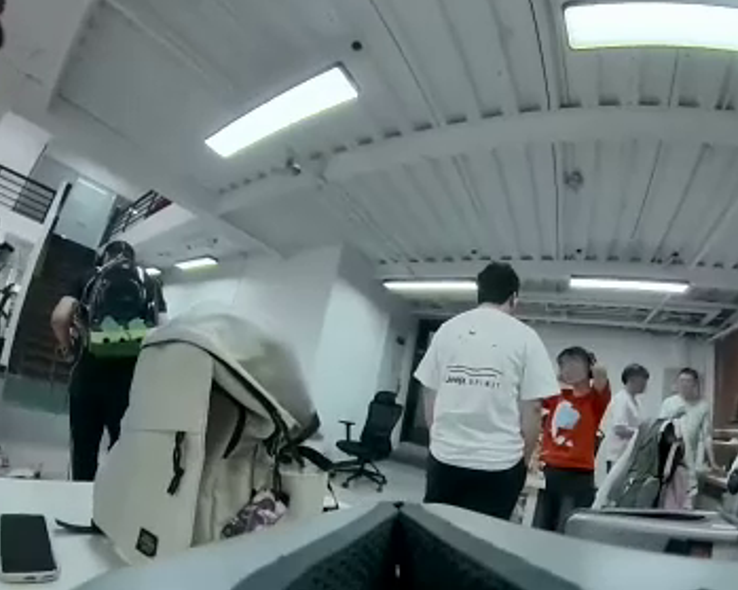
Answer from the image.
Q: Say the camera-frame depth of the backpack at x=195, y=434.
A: approx. 0.34 m
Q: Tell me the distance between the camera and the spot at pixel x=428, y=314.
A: approx. 4.94 m
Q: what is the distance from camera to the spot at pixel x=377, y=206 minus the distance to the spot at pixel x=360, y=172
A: approx. 0.78 m
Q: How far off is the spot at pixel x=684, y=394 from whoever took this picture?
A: approx. 2.14 m
